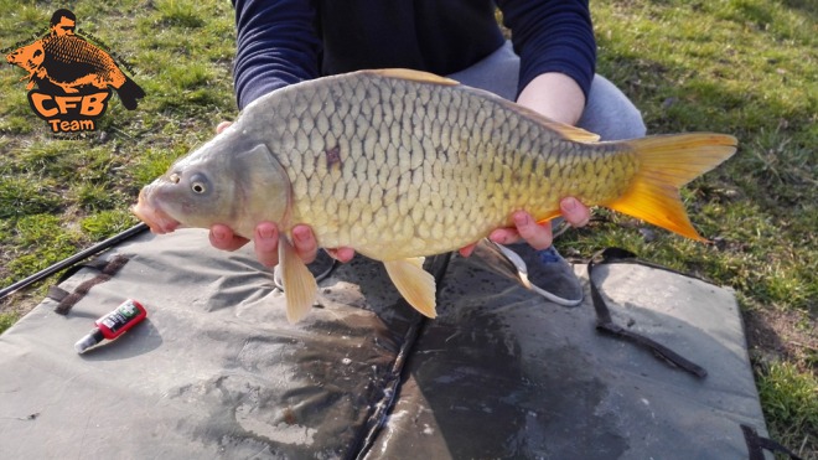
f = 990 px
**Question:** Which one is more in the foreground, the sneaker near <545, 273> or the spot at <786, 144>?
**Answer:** The closer one is the sneaker near <545, 273>.

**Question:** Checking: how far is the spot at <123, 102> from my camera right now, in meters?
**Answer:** That's 1.77 m.

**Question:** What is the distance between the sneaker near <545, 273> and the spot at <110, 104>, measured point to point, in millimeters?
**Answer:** About 898 mm.

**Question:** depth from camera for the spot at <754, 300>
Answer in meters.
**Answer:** 1.36 m from the camera.

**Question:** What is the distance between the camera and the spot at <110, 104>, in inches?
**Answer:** 69 in, roughly.

